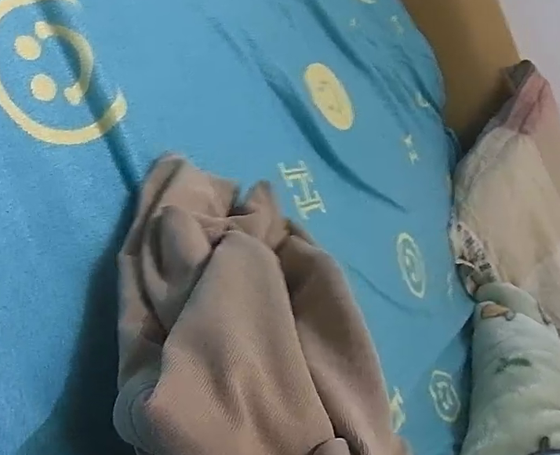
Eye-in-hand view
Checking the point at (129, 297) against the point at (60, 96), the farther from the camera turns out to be the point at (60, 96).
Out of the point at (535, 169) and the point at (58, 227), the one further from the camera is the point at (535, 169).
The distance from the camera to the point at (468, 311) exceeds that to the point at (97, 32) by 22 in.
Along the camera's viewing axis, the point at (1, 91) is 8 in out.
